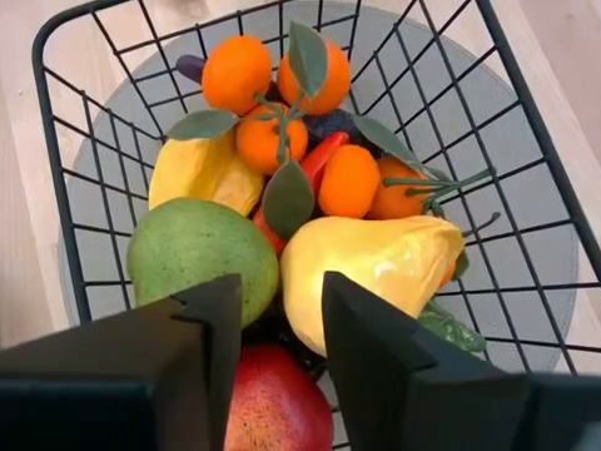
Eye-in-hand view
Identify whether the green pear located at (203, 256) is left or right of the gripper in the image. left
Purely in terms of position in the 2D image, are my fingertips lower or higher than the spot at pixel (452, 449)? higher
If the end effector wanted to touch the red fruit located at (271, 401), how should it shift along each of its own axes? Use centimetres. right 0.3 cm, down 8.5 cm, forward 5.0 cm
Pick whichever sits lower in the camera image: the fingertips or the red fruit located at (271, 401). the red fruit located at (271, 401)
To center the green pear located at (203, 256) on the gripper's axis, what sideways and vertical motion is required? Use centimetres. left 2.8 cm, down 2.2 cm
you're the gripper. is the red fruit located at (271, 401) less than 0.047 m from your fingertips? no
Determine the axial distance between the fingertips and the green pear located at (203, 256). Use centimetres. 7.2 cm
